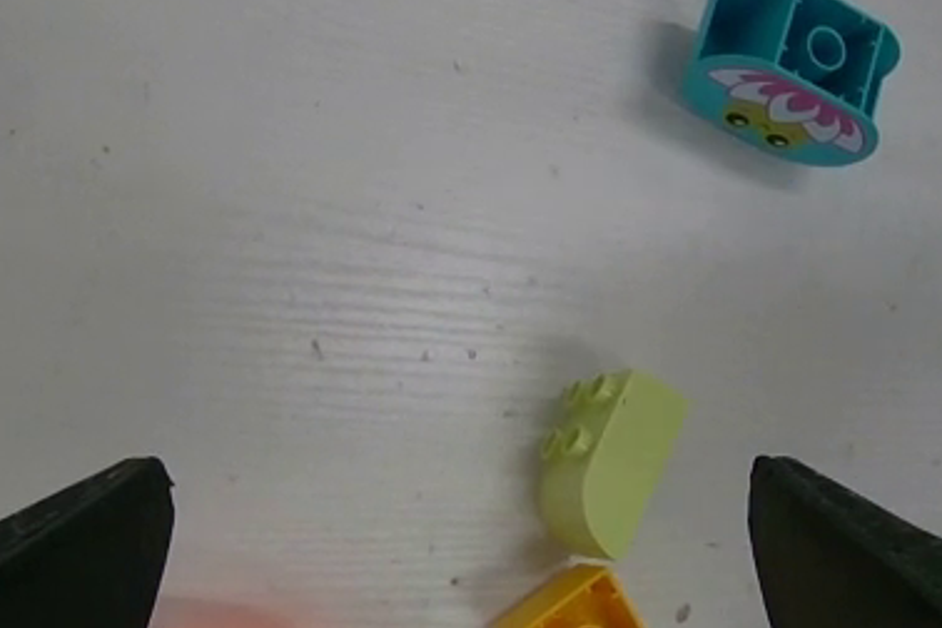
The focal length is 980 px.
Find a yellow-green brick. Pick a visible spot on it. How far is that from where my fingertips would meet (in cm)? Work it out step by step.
Where the fingertips would meet: pixel (452, 479), depth ≈ 14.9 cm
Yellow-green brick: pixel (609, 447), depth ≈ 25.1 cm
Ahead = object depth - fingertip depth = 25.1 - 14.9 = 10.2 cm
Right of the fingertips ≈ 3.6 cm
Down from the fingertips ≈ 0.3 cm
Straight-line distance = √(ahead² + right² + down²) = √(10.2² + 3.6² + 0.3²) = 10.8 cm
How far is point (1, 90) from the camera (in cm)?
24.3
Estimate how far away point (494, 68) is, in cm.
28.8
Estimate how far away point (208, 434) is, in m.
0.25
